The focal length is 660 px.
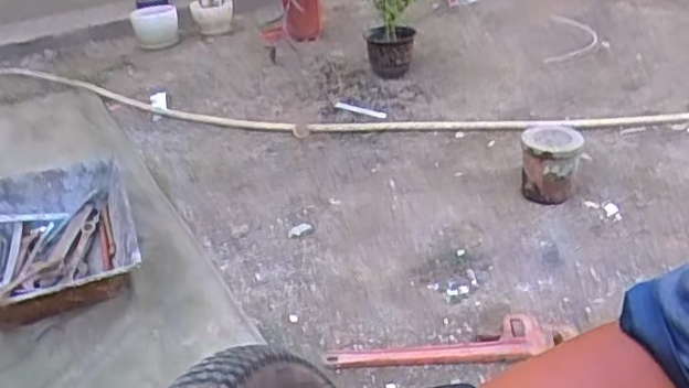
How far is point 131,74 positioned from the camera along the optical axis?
82.79 inches

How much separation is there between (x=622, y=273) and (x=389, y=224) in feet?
1.445

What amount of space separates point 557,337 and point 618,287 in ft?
0.668

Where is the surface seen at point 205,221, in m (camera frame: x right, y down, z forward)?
(-0.299, 0.058, 1.433)

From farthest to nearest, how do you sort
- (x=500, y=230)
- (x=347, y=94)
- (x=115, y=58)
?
(x=115, y=58), (x=347, y=94), (x=500, y=230)

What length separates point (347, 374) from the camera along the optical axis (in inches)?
40.01

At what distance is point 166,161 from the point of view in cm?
166.6

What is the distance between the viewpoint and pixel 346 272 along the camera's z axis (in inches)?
48.07

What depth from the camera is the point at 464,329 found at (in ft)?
3.559

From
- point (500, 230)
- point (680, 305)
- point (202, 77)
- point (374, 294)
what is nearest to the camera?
point (680, 305)

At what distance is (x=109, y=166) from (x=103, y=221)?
14.2cm

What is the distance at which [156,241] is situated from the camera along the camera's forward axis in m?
1.342

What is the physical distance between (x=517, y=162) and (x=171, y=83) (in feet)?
3.782

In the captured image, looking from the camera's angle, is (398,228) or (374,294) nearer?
(374,294)

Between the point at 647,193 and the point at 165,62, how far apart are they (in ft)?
4.695

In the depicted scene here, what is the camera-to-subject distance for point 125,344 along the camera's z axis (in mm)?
1111

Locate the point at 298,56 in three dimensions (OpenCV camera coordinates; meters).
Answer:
(-0.124, -0.372, 1.794)

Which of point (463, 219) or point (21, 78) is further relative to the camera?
point (21, 78)

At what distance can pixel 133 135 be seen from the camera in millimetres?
1823

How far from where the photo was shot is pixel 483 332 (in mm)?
1067

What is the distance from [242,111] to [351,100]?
0.288 meters

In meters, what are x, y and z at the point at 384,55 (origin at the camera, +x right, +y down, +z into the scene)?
(0.107, -0.368, 1.759)

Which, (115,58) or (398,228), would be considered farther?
(115,58)
